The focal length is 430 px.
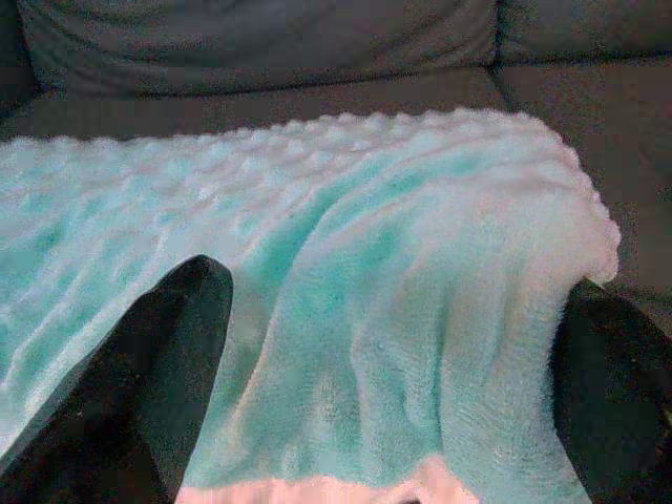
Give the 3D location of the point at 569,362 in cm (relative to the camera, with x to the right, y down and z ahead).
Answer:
(4.4, 2.2, 8.0)

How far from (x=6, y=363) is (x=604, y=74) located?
1.575 feet

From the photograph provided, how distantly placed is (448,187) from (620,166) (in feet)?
0.938

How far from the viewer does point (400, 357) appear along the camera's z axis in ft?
0.312

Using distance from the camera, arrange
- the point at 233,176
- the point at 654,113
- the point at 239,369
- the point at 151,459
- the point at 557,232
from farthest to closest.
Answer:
the point at 654,113 > the point at 233,176 > the point at 239,369 > the point at 557,232 > the point at 151,459

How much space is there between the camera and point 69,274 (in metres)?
0.127

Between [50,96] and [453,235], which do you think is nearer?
[453,235]

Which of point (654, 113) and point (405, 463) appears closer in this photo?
point (405, 463)

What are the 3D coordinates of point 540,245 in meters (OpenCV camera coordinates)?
(0.043, -0.001, 0.089)

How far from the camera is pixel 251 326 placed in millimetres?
115

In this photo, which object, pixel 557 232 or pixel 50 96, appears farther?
pixel 50 96

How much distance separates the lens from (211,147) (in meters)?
0.186

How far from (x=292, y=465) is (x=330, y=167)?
0.302 ft

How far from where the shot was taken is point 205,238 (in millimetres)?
130

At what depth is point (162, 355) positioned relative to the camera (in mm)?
66

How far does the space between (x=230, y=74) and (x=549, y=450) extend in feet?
1.406

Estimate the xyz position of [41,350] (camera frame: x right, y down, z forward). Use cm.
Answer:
(-7.8, 2.7, 11.1)

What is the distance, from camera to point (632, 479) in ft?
0.217

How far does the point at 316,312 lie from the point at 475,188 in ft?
0.162

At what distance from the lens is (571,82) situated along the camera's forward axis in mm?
396

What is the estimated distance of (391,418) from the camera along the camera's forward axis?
9.7cm

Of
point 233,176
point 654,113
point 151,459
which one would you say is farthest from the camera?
point 654,113

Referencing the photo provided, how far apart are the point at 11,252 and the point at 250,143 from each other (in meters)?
0.098
